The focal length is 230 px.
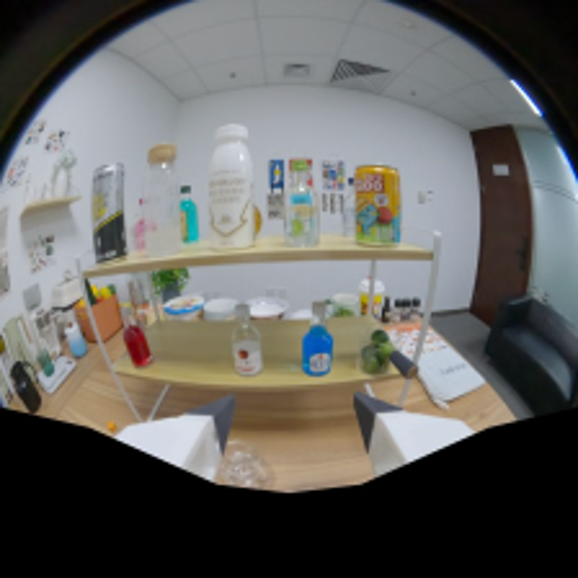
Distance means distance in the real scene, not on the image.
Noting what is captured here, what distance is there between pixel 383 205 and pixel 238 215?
153mm

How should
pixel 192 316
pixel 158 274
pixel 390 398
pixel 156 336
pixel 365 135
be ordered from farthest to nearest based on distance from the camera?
pixel 365 135, pixel 158 274, pixel 192 316, pixel 390 398, pixel 156 336

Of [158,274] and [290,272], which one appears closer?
[158,274]

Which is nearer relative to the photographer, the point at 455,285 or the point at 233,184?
the point at 233,184

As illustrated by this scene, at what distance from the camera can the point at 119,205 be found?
227 mm

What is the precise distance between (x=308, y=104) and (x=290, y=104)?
0.575ft

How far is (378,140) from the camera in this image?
173.5 cm

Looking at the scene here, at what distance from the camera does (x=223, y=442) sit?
0.338 ft

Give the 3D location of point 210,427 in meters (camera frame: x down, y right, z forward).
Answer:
(0.066, -0.038, 0.090)

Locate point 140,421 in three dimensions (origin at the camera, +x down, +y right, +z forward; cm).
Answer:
(26.1, -29.4, 31.3)

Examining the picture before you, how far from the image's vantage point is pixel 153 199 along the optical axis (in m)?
0.21

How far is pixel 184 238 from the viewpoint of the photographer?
33.3 cm

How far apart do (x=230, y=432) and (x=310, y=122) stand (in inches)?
90.60

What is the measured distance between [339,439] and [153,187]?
0.48 m

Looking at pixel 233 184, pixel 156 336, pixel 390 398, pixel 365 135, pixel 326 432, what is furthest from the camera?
pixel 365 135

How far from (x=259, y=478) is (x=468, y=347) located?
234.7 cm

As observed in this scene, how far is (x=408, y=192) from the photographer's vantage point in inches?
75.20

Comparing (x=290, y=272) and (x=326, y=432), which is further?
(x=290, y=272)

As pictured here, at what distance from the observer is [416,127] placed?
165.0 centimetres

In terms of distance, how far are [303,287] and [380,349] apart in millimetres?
1945

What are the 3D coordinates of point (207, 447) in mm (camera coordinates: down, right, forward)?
(73, -38, 81)

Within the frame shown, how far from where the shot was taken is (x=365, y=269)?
7.106 ft

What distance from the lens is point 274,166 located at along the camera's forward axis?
1.82m
